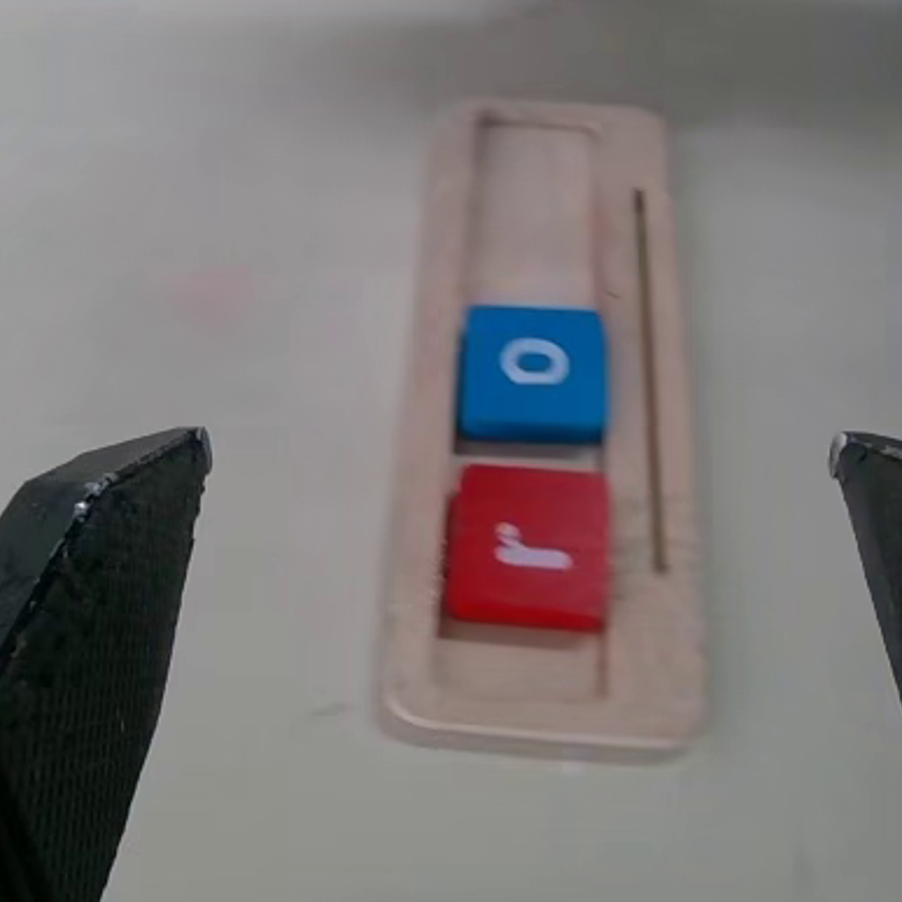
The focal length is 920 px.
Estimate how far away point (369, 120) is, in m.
0.238
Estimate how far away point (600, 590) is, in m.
0.168
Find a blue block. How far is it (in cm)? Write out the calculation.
Position in the image: (534, 376)
Endpoints: (462, 374), (604, 374)
Apparent size = 604 − 462 = 142 px
Real size ≈ 3.0 cm
Distance from the camera = focal length × real size ÷ apparent size = 920 × 3.0 ÷ 142 = 19.4 cm
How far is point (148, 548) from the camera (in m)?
0.083
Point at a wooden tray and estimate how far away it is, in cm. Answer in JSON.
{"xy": [548, 208], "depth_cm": 22.5}
